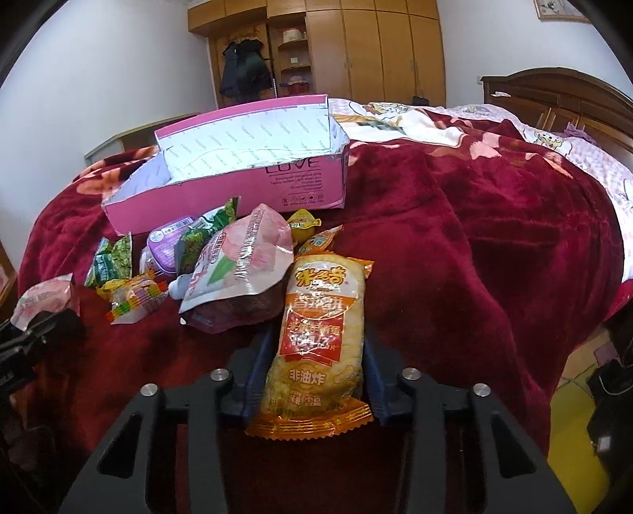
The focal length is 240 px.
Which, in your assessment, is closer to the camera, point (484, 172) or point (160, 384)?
point (160, 384)

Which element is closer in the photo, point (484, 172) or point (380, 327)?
point (380, 327)

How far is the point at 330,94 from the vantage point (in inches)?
90.77

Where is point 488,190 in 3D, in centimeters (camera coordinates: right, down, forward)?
(18.1, -7.9, 20.4)

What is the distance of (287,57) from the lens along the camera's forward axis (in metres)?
2.336

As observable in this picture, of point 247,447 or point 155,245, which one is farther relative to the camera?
point 155,245

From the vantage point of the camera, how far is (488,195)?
20.0cm

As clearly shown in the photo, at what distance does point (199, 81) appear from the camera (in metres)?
2.206

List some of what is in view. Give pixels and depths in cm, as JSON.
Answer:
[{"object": "colourful candy packet", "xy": [135, 297], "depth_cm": 14.1}, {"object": "open pink box", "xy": [237, 190], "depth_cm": 19.8}, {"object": "long orange rice-cracker bag", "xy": [321, 336], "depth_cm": 10.3}, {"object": "purple tub", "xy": [166, 245], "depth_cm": 18.0}, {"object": "red blanket", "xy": [495, 237], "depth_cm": 17.2}]

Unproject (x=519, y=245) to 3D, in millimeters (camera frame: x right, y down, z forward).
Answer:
(182, -18, 163)

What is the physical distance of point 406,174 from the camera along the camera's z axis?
222mm

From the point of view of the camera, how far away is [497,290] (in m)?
0.147

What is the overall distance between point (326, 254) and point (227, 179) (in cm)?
11.4

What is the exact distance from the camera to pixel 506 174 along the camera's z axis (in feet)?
0.724

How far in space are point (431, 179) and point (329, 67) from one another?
288.0cm

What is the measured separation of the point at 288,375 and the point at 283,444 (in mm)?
35

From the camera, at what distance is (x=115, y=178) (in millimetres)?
380

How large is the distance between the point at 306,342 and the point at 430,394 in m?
0.056
